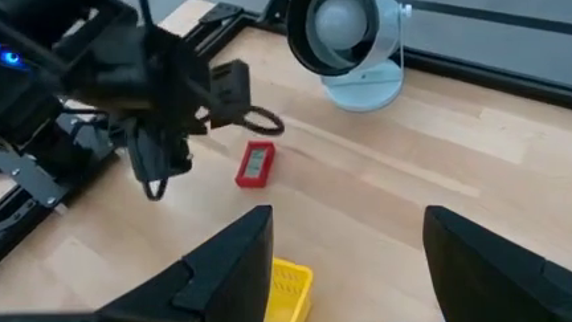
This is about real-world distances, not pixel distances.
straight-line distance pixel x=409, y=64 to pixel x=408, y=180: 19.1 centimeters
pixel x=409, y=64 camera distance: 58.4 centimeters
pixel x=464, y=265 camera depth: 8.2 centimeters
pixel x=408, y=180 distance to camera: 48.0 centimeters
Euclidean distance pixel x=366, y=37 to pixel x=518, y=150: 21.3 centimeters
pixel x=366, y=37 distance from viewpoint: 47.6 centimeters
